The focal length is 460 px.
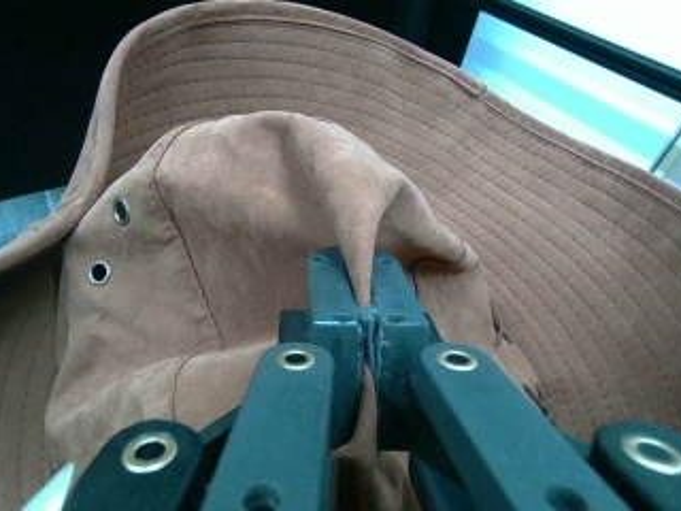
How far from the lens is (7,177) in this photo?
1194mm

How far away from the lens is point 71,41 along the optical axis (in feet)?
3.412

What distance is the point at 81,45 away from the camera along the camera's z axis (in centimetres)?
105.5

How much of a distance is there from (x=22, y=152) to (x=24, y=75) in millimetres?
220

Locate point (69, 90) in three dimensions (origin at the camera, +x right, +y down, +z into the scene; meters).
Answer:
(-0.679, -0.414, 1.105)

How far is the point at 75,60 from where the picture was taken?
3.509 ft

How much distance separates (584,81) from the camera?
130.4 cm

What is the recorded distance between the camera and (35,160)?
1196mm

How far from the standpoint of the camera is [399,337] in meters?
0.085

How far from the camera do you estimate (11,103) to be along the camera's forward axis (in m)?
1.062

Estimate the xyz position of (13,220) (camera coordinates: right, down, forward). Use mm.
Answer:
(-1014, -109, 1359)

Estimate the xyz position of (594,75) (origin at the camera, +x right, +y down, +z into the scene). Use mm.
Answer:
(676, -480, 1276)

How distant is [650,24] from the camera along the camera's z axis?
1125mm
